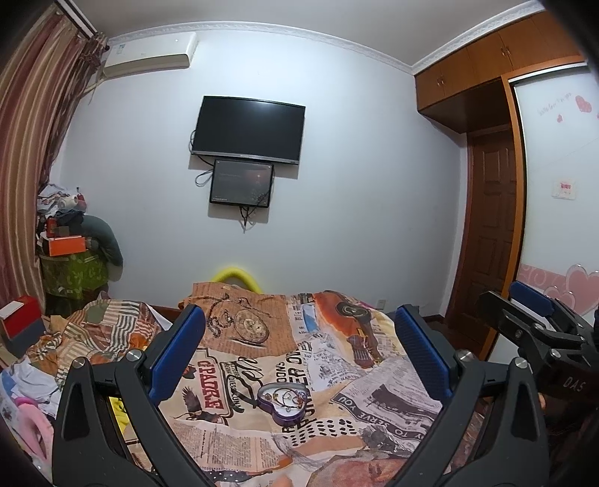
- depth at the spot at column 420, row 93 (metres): 1.610
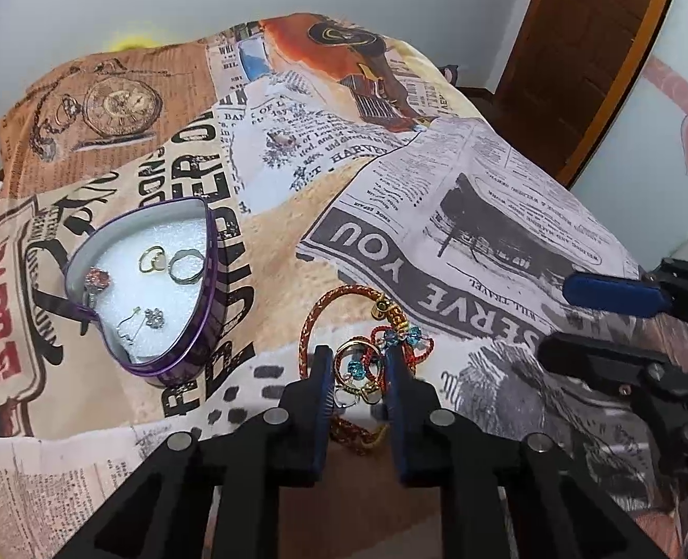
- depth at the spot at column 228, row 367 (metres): 0.135
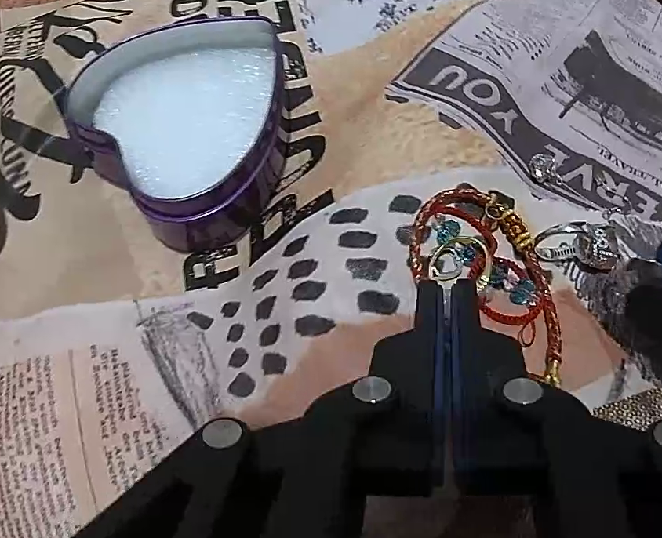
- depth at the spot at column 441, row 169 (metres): 0.160
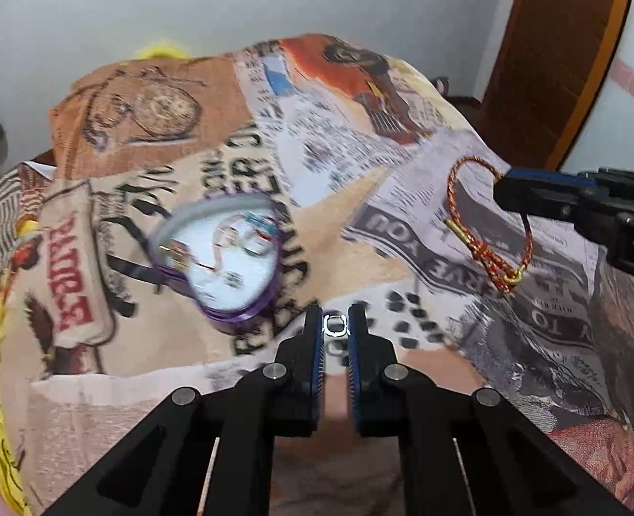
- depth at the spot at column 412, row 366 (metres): 0.147
